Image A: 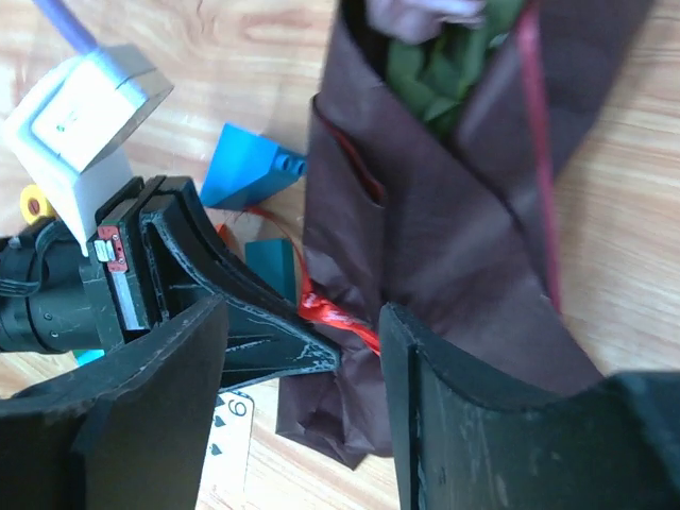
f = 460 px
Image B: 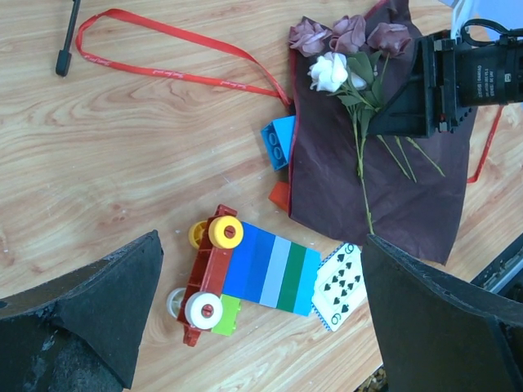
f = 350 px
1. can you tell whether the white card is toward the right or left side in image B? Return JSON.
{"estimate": "right"}
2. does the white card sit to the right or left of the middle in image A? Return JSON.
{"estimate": "left"}
